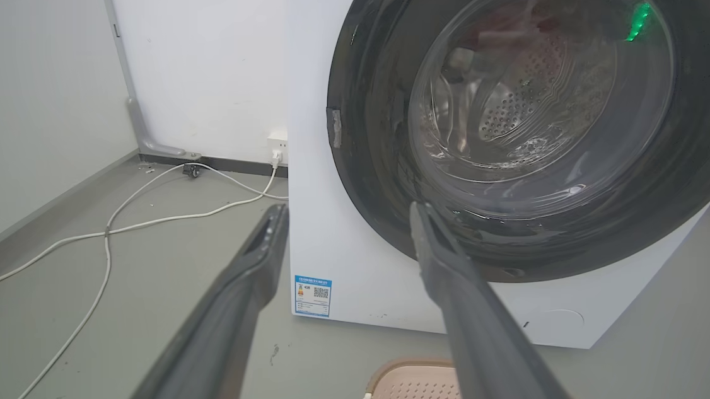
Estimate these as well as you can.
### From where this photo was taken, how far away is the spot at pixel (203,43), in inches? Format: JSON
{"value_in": 37.4}

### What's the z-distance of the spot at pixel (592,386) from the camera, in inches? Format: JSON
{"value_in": 23.0}

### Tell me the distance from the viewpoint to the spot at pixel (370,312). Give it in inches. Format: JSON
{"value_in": 24.5}

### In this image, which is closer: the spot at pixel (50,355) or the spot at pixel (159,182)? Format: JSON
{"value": "spot at pixel (50,355)"}

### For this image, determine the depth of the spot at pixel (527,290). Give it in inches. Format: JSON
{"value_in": 21.5}

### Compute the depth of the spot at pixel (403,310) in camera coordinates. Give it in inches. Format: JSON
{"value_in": 24.0}

